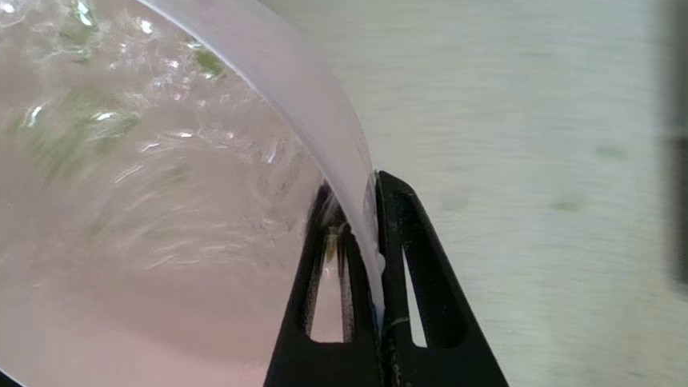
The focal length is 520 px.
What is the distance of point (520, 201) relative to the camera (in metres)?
0.322

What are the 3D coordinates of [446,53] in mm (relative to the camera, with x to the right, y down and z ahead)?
(57, -80, 299)

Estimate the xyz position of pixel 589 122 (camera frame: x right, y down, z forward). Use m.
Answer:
(0.135, -0.039, 0.293)

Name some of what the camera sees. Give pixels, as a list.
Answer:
- pale pink bowl (67, 241)

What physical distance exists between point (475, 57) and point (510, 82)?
2.4 centimetres

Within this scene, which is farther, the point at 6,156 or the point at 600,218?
the point at 600,218

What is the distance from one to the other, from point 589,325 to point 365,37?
242 millimetres

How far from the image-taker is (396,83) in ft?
1.032

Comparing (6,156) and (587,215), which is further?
(587,215)

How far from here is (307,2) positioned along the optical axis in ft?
1.012

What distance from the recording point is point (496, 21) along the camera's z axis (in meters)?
0.285

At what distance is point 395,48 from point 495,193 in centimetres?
10.8

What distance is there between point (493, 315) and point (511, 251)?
5.8 cm

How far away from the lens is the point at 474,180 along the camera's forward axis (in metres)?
0.325

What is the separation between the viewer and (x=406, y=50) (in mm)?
305

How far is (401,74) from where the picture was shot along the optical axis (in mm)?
311

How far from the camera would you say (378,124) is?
1.077ft
